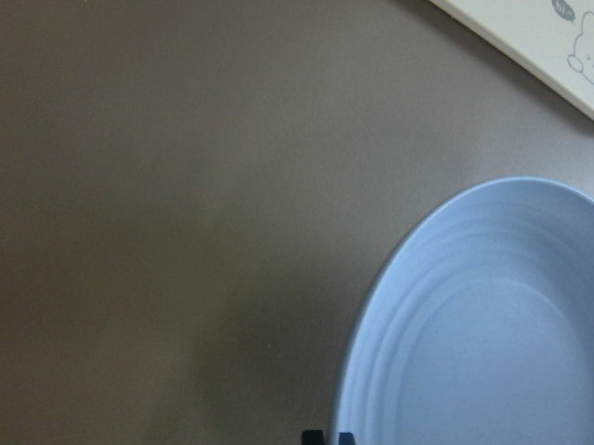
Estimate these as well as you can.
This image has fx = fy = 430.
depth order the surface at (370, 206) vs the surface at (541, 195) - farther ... surface at (370, 206)
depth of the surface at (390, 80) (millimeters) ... 265
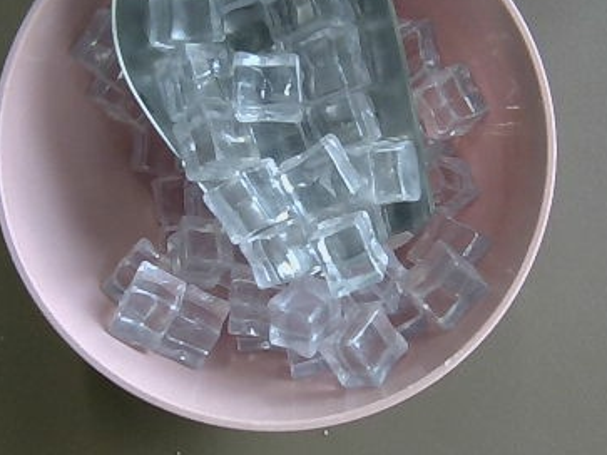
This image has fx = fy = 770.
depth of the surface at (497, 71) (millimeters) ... 300
